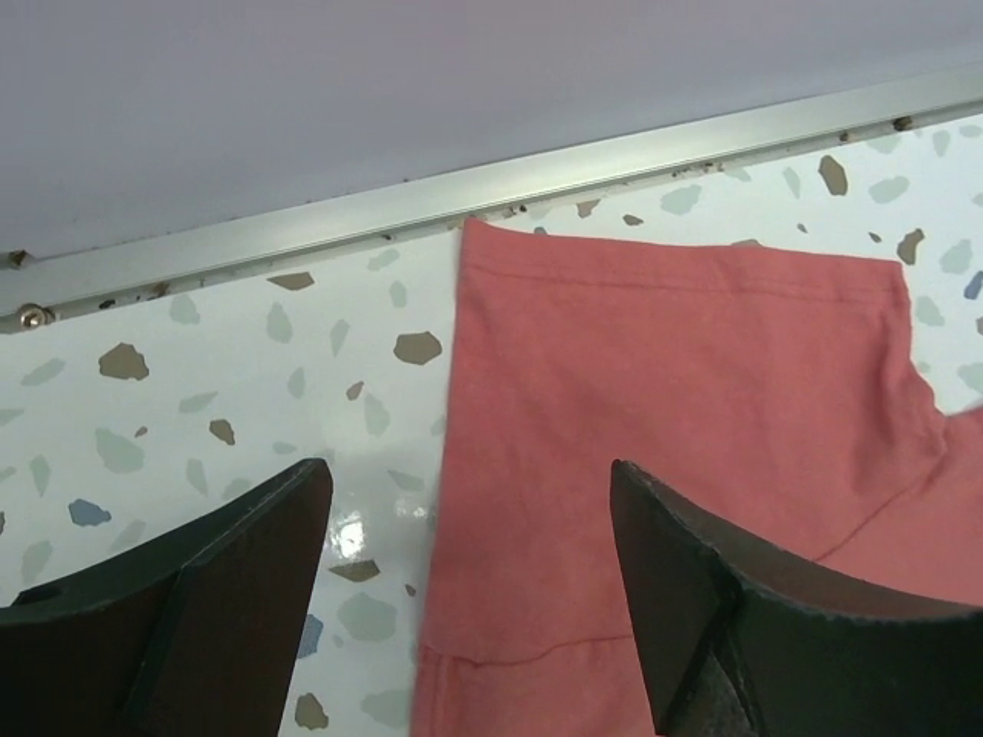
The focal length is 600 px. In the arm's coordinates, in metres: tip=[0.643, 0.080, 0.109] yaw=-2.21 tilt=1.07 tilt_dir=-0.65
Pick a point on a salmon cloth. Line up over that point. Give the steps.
Salmon cloth: at (745, 372)
Where the gripper would land: (469, 487)
Offset right in the image ≈ 0.116 m
Offset up in the image ≈ 0.049 m
Image right, in the arm's axes = (cos(yaw), sin(yaw)) = (cos(-2.21), sin(-2.21)) = (-0.597, -0.803)
Image up, in the arm's axes = (-sin(yaw), cos(yaw)) = (0.803, -0.597)
Move = offset right × image right + offset up × image up = 0.116 × (-0.597, -0.803) + 0.049 × (0.803, -0.597) = (-0.030, -0.122) m
Goal = tip + move = (0.643, 0.080) + (-0.030, -0.122) = (0.613, -0.042) m
Length of the move = √((-0.030)² + (-0.122)²) = 0.126 m
Lined up to begin with (within 0.02 m)? 0.126 ≥ 0.02, so no
